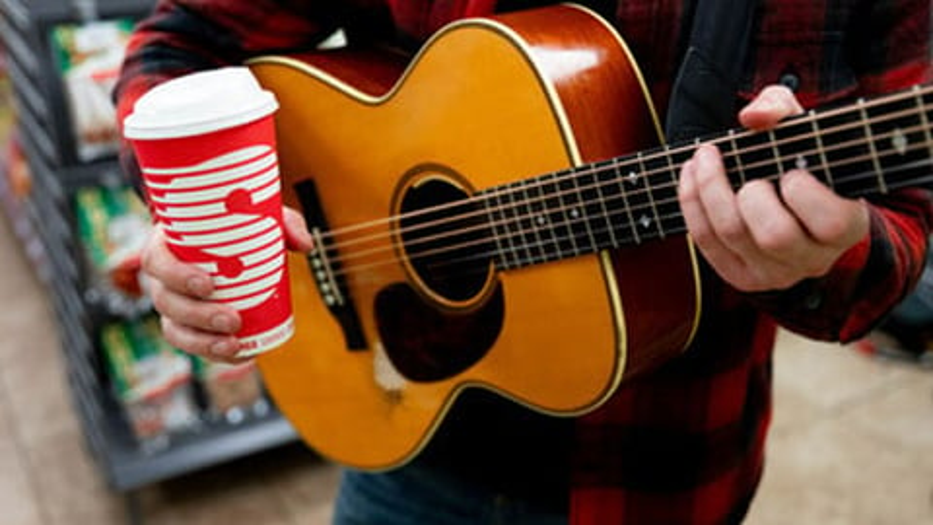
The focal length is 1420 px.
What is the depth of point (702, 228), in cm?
83.3
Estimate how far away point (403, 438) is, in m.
1.119
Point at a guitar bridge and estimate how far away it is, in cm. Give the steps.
Pixel: (329, 269)
Edges: (300, 181), (354, 349)
Size in the image = √((354 − 300)² + (349 − 181)²) = 176 px
True size ≈ 14.1 cm
Depth = focal length × true size / size in the image = 1420 × 14.1 / 176 = 113.8 cm
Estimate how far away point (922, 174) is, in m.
0.790
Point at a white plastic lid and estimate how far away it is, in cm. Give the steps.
Pixel: (199, 104)
Edges: (123, 123), (271, 92)
Size in the image = √((271 − 123)² + (123 − 92)²) = 151 px
True size ≈ 9.2 cm
Depth = focal length × true size / size in the image = 1420 × 9.2 / 151 = 86.5 cm
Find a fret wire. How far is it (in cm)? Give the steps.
Pixel: (871, 144)
Edges: (860, 100), (883, 191)
Size in the image = √((883 − 860)² + (191 − 100)²) = 94 px
True size ≈ 5.3 cm
Depth = focal length × true size / size in the image = 1420 × 5.3 / 94 = 80.1 cm
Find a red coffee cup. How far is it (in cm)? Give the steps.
Pixel: (220, 191)
Edges: (183, 76), (269, 349)
Size in the image = √((269 − 183)² + (349 − 76)²) = 286 px
True size ≈ 17.7 cm
Depth = focal length × true size / size in the image = 1420 × 17.7 / 286 = 87.9 cm
